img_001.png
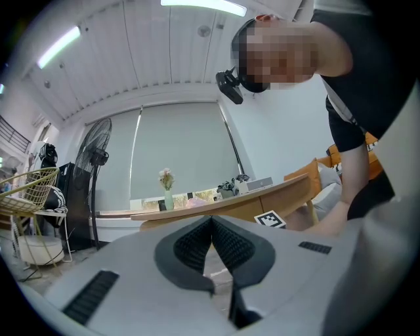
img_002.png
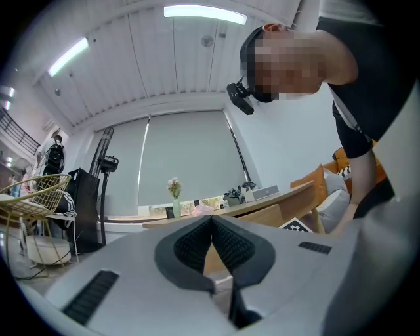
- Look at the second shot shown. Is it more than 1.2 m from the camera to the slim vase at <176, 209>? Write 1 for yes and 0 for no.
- 0
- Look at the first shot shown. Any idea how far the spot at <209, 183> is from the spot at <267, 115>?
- I get 2.04 m.
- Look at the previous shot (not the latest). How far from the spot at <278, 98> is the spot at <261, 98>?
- My estimate is 0.53 m.
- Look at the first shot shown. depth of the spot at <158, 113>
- It's roughly 1.68 m from the lens.
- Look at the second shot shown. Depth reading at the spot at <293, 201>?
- Its depth is about 0.32 m.
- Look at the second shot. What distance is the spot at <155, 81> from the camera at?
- That's 1.48 m.
